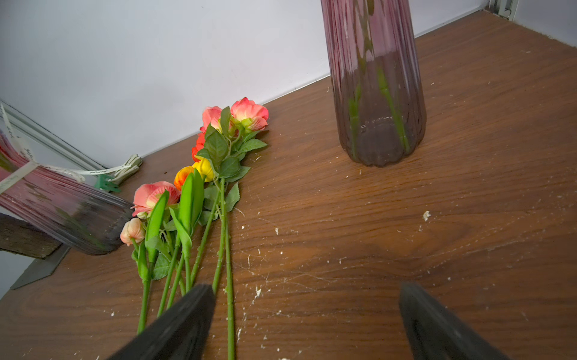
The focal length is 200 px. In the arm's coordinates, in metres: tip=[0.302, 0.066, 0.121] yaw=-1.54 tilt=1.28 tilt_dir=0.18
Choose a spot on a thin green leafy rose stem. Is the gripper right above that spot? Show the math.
Thin green leafy rose stem: pixel (205, 235)
Going straight down, the gripper lands at: (351, 339)
Offset right in the image: about -0.193 m
Offset up in the image: about 0.127 m
Image right, in the arm's axes = (cos(yaw), sin(yaw)) = (cos(-1.54), sin(-1.54)) = (0.031, -1.000)
Image up, in the arm's axes = (-sin(yaw), cos(yaw)) = (1.000, 0.031)
Move = offset right * image right + offset up * image up = -0.193 * (0.031, -1.000) + 0.127 * (1.000, 0.031) = (0.121, 0.197) m
Target = tip + move = (0.302, 0.066) + (0.121, 0.197) = (0.423, 0.263) m
Length of the move = sqrt(0.121^2 + 0.197^2) = 0.231 m
Lined up (within 0.02 m)? 0.231 >= 0.02, so no
